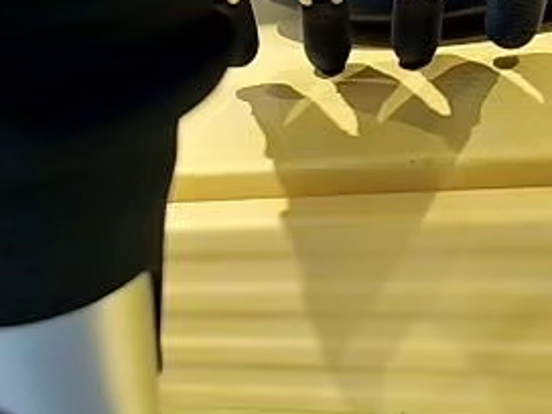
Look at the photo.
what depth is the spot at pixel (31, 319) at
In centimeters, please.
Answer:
7.1 centimeters
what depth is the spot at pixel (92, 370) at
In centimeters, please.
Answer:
7.6 centimeters
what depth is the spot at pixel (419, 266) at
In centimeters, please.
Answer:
12.2 centimeters
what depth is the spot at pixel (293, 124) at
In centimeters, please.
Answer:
15.4 centimeters
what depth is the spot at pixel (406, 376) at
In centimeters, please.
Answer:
13.5 centimeters
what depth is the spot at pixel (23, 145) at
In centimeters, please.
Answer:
5.8 centimeters
